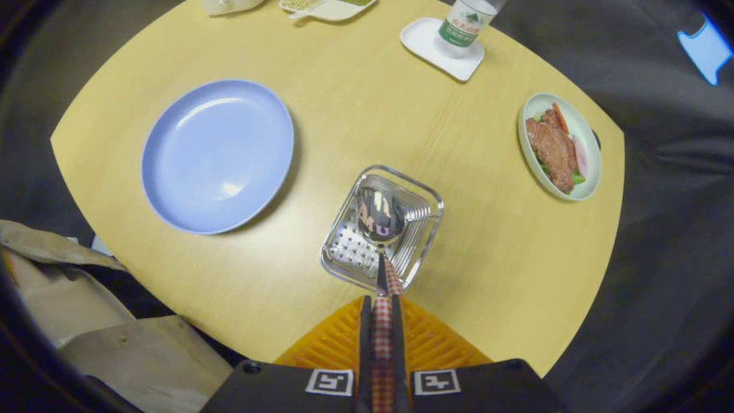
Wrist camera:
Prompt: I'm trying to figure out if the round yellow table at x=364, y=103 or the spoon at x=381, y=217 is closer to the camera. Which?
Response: The nearer one is the spoon.

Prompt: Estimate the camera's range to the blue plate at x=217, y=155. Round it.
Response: Its depth is about 11 inches.

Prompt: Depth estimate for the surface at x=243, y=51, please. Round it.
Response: Somewhere near 13 inches.

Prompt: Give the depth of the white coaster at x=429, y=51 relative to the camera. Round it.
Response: Depth: 14 inches.

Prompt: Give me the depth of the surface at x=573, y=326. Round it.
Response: I'd say 12 inches.

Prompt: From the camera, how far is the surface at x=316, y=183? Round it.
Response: Approximately 12 inches.

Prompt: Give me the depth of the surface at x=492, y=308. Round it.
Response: Close to 12 inches.

